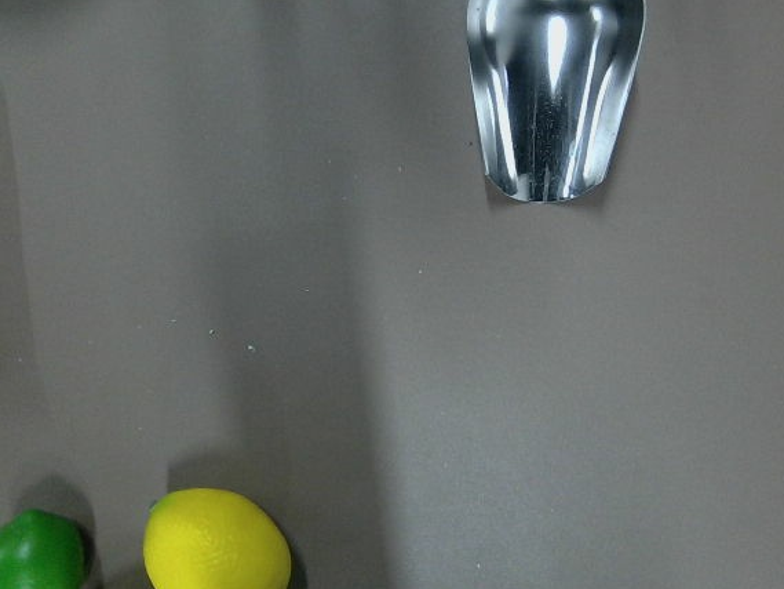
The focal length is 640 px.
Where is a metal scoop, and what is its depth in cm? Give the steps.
Position in the image: (555, 3)
Edges: (471, 66), (635, 66)
Apparent span = 635 - 471 = 164 px
Physical span ≈ 9.2 cm
Distance = focal length × physical span / apparent span = 640 × 9.2 / 164 = 35.9 cm
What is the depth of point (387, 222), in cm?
38.7
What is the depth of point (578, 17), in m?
0.35
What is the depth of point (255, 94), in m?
0.39
